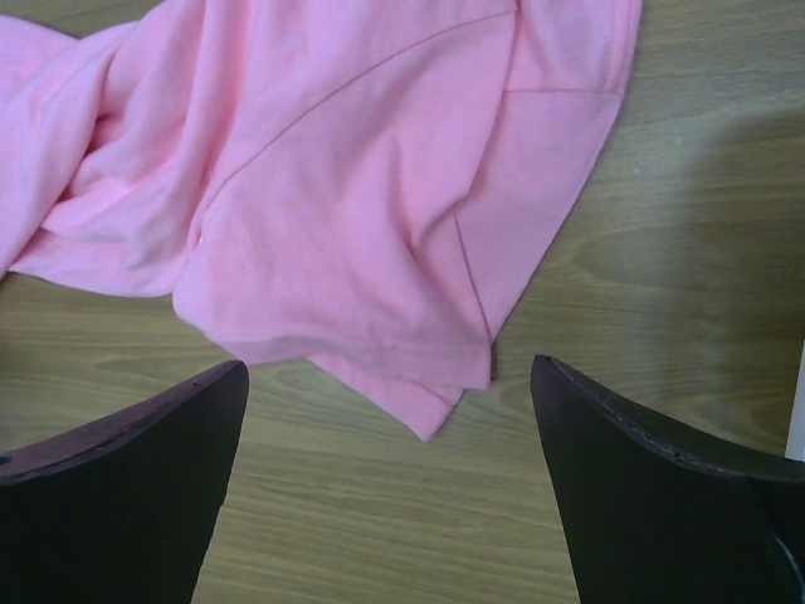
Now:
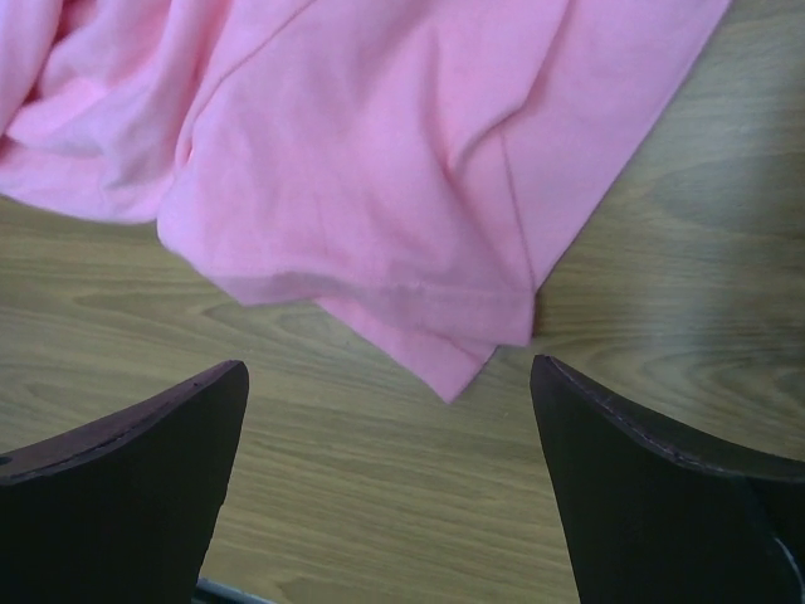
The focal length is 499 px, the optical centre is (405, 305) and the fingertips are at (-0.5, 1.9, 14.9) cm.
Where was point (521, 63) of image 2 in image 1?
[464, 161]
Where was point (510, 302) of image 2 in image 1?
[471, 352]
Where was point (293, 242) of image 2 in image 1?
[288, 310]
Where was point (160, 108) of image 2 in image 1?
[175, 204]
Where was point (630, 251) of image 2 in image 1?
[566, 305]
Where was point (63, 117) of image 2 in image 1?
[91, 211]
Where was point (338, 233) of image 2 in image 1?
[325, 302]
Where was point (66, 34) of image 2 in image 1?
[96, 148]
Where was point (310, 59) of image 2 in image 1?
[295, 164]
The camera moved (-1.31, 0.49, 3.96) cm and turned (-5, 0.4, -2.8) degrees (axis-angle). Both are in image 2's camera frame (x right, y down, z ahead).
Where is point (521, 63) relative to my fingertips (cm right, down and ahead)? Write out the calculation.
Same point in image 1: (464, 161)
Lens distortion: small
Without the rotation = (464, 161) rotated by (5, -0.4, 2.8) degrees = (470, 116)
Disparity in y = 116 - 63 = 53 px
Pixels from centre = 116 - 305 = -189 px
Depth = (focal length * move down - pixels from centre * move ahead) / disparity = (499 * 0.49 - (-189) * 3.96) / 53 = (244.51 - (-748.44)) / 53 = 992.95 / 53 = 18.7 cm
Right of the camera = (x - centre x) * depth / focal length = (521 - 405) * 18.7 / 499 = 4.3 cm
Down from the camera = (y - centre y) * depth / focal length = (63 - 305) * 18.7 / 499 = -9.1 cm
From the fingertips = (right, down, depth) - fingertips = (4.3, -9.1, 18.7) - (-0.5, 1.9, 14.9) = (4.8, -11.0, 3.8) cm
Between the fingers? no
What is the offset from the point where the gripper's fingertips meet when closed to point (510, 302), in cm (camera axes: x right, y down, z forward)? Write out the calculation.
Same point in image 1: (471, 352)
Lens distortion: small
Without the rotation = (471, 352) rotated by (5, -0.4, 2.8) degrees = (466, 311)
Disparity in x = 466 - 510 = -44 px
Pixels from centre = 466 - 405 = 61 px
Depth = (focal length * move right - pixels from centre * move ahead) / disparity = (499 * (-1.31) - 61 * 3.96) / (-44) = (-653.69 - 241.56) / (-44) = -895.25 / (-44) = 20.3 cm
Right of the camera = (x - centre x) * depth / focal length = (510 - 405) * 20.3 / 499 = 4.3 cm
Down from the camera = (y - centre y) * depth / focal length = (302 - 305) * 20.3 / 499 = -0.1 cm
From the fingertips = (right, down, depth) - fingertips = (4.3, -0.1, 20.3) - (-0.5, 1.9, 14.9) = (4.8, -2.0, 5.4) cm
Between the fingers? no
